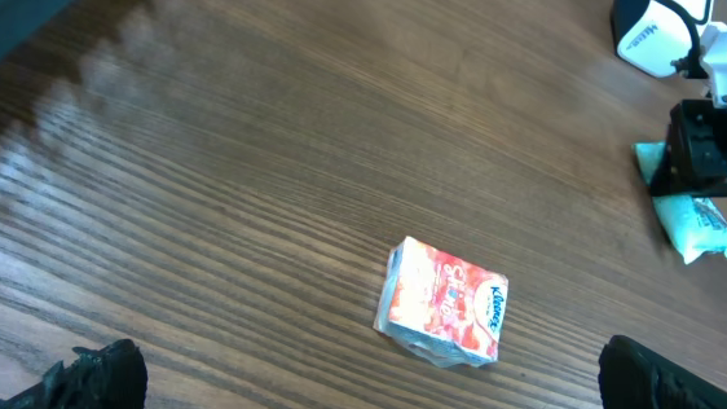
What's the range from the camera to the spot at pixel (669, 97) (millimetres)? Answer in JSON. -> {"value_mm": 496}
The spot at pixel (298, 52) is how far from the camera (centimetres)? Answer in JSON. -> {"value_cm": 31.8}
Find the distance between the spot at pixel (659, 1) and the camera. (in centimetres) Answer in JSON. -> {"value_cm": 41.2}
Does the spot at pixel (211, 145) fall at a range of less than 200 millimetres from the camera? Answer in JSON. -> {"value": false}
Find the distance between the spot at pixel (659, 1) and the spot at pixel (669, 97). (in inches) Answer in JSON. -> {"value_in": 5.3}
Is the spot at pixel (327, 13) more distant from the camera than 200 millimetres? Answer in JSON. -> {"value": true}
